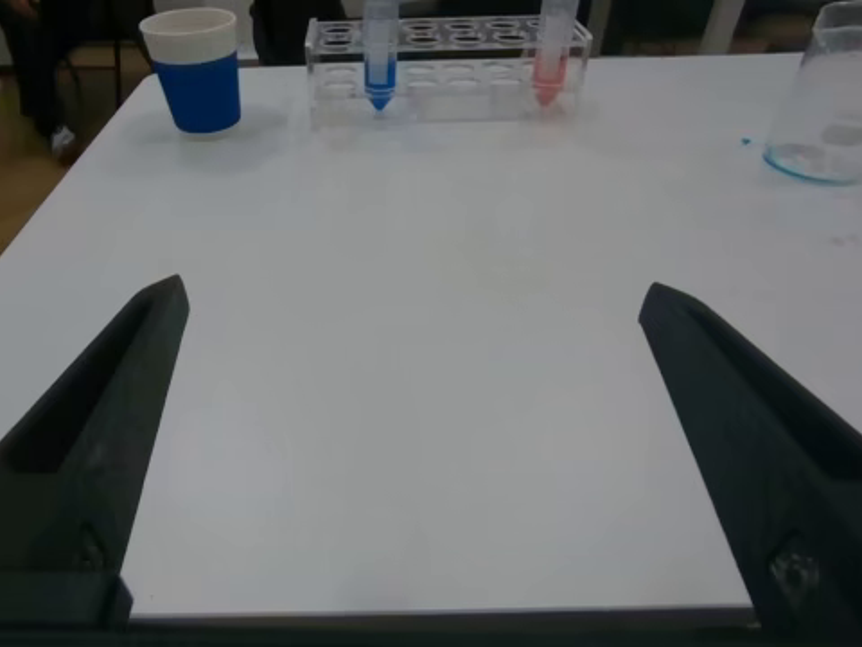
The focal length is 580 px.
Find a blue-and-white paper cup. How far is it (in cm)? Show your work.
Position in the image: (191, 35)
Edge pixels: (157, 73), (238, 69)
Size in the image = √((238 - 157)² + (73 - 69)²) = 81 px
Physical size ≈ 6.4 cm
Depth = focal length × physical size / size in the image = 580 × 6.4 / 81 = 45.8 cm
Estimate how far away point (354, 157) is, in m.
0.476
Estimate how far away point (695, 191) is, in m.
0.423
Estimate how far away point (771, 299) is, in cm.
33.4
